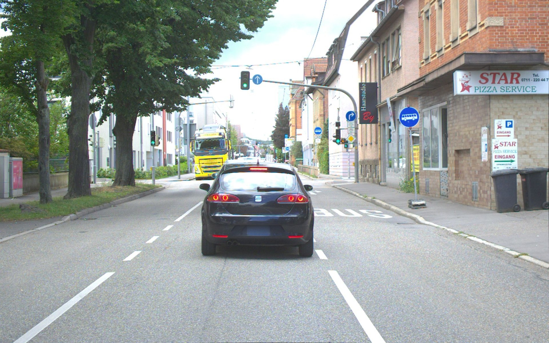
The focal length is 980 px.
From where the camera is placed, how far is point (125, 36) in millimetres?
39043

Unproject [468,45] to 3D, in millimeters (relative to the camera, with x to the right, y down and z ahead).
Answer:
(5760, -3578, 28815)

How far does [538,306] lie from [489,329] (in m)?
1.67

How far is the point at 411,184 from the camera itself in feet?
127

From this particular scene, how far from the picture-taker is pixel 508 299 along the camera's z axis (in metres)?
11.0

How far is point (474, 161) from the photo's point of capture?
94.0ft

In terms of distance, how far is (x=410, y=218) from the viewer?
26.6m

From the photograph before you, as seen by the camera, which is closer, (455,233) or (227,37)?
(455,233)

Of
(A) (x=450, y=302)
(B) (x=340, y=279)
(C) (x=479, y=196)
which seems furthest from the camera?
(C) (x=479, y=196)

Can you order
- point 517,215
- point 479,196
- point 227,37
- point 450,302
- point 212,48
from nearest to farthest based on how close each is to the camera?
point 450,302 < point 517,215 < point 479,196 < point 227,37 < point 212,48

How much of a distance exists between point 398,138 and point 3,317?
36859 millimetres

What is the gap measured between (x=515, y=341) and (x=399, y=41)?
36366mm

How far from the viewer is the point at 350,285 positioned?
11.9 meters

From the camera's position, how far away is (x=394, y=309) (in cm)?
997

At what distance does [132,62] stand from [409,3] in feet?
42.2

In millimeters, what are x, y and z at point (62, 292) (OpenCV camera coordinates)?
(-2439, 1433, 11349)

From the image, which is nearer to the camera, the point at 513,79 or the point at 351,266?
the point at 351,266

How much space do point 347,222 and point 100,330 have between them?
612 inches

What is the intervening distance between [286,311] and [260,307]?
15.0 inches

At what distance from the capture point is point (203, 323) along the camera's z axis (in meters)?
8.90

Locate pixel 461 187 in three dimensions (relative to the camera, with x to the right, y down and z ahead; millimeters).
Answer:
(5784, 591, 30097)

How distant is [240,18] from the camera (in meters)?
41.8

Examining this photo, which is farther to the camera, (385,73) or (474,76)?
(385,73)
